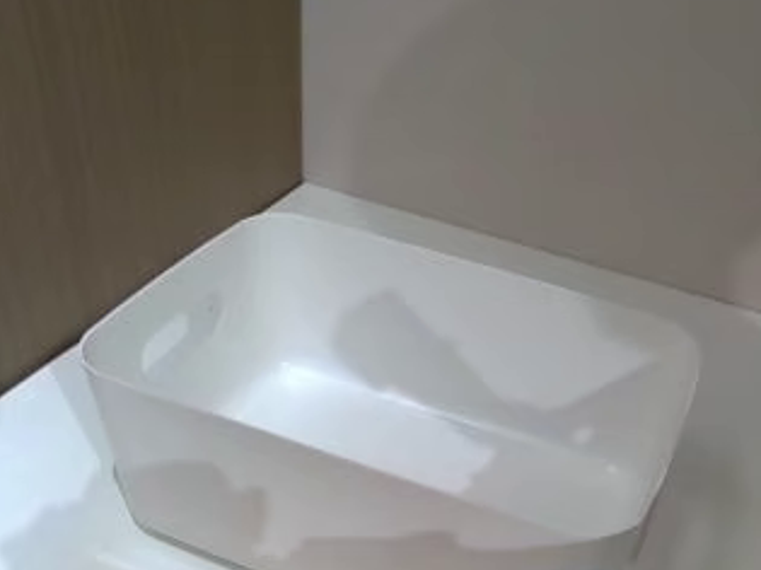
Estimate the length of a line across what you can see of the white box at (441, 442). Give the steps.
Actual size ≈ 33.3 cm
Endpoints: (91, 332), (648, 508)
Size in pixels = √((648 − 91)² + (508 − 332)²) = 584 px
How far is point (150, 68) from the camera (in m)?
0.651
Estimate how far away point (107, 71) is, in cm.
61.2
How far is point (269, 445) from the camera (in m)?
0.444
